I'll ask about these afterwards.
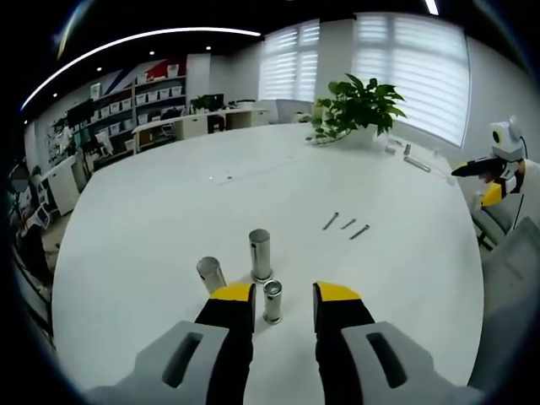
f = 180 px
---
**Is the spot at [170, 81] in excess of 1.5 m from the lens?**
yes

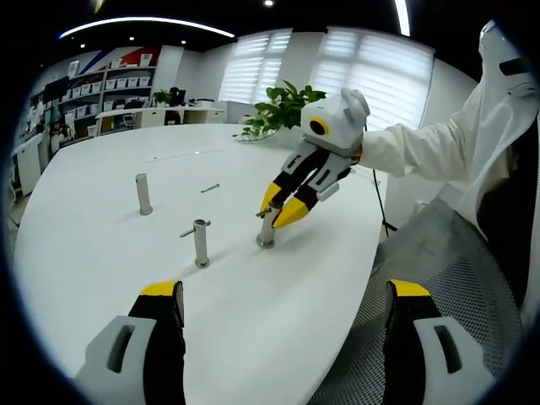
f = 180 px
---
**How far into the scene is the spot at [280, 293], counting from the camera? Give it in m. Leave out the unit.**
0.19

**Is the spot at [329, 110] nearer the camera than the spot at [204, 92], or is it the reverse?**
spot at [329, 110]

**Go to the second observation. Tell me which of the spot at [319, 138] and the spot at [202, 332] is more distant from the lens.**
spot at [319, 138]

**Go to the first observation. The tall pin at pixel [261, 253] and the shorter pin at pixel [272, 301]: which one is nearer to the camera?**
shorter pin

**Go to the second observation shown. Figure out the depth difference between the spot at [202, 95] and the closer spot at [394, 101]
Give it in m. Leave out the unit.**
2.16

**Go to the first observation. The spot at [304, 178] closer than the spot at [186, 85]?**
yes

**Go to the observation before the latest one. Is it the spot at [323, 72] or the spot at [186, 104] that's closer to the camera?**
spot at [323, 72]

